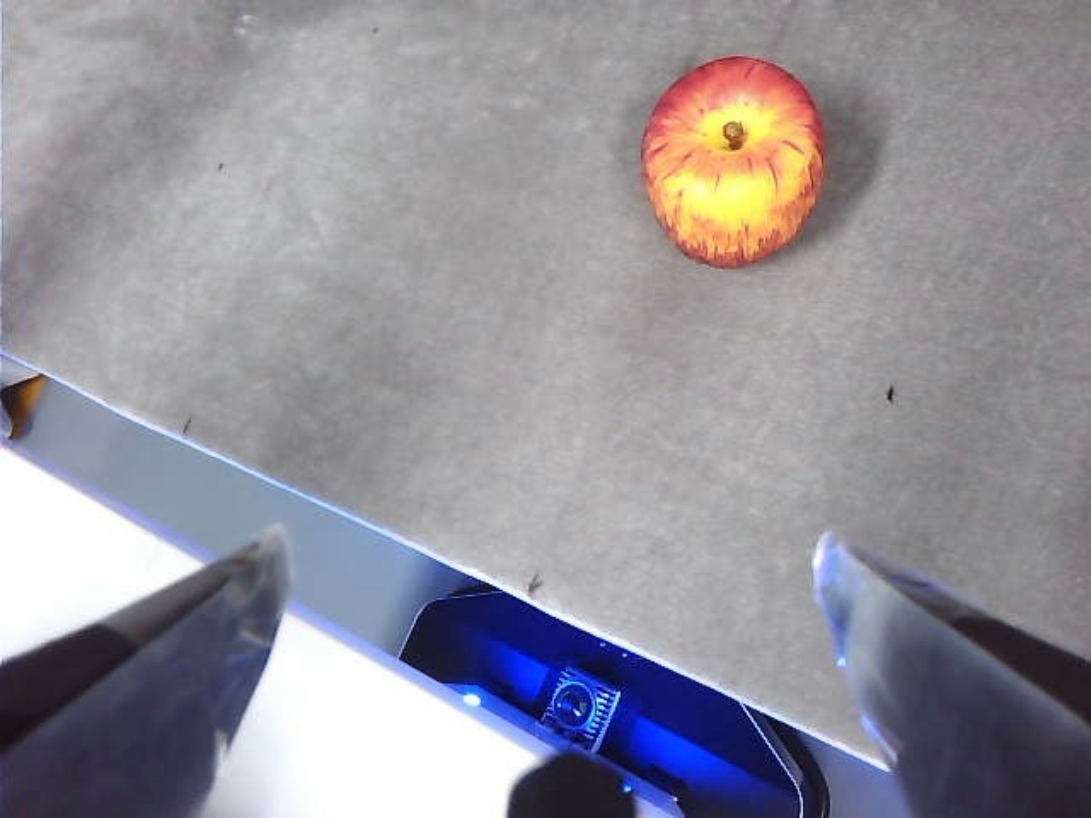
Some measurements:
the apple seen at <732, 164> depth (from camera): 27.6 cm
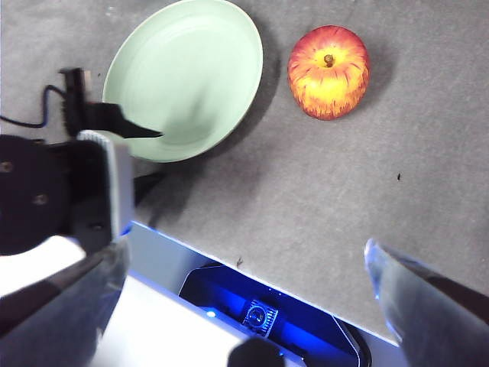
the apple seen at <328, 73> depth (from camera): 27.6 cm
